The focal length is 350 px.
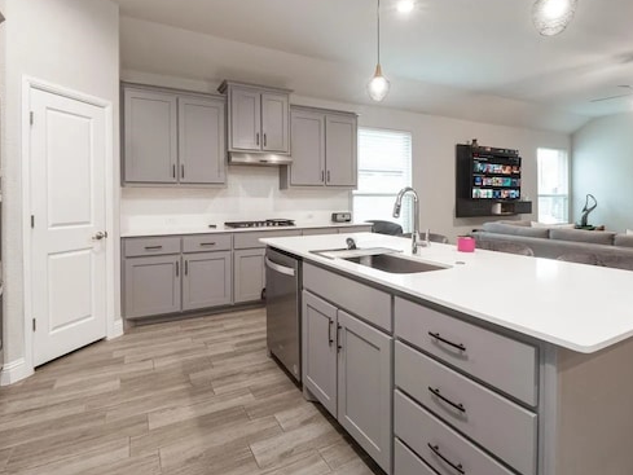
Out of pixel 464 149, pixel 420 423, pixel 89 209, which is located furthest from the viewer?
pixel 464 149

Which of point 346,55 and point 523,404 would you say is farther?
point 346,55

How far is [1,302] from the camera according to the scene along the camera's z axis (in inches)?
93.7

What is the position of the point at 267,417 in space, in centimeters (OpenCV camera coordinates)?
(-27, 101, 211)

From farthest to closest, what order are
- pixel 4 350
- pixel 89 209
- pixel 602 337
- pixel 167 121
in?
pixel 167 121
pixel 89 209
pixel 4 350
pixel 602 337

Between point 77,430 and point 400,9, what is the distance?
375 centimetres

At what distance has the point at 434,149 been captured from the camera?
19.4ft

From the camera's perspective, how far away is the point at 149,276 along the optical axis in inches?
137

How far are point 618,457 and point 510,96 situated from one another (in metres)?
5.84

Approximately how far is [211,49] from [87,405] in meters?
3.28

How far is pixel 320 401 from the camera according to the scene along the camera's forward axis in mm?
2093

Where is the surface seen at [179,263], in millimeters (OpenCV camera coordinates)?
(-1359, 241, 3604)

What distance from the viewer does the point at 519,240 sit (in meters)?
4.23

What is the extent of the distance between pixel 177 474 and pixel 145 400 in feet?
2.36

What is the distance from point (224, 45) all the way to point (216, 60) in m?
0.22

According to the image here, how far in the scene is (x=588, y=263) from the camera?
201 cm

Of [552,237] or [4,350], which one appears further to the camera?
[552,237]

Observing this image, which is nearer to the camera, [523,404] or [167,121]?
[523,404]

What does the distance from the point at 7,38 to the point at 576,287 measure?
348 cm

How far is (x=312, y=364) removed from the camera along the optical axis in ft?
6.97

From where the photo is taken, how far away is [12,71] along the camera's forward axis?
7.61 ft

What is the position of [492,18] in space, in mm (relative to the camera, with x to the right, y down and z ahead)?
(1641, -2040, 3079)

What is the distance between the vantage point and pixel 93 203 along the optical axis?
294 cm
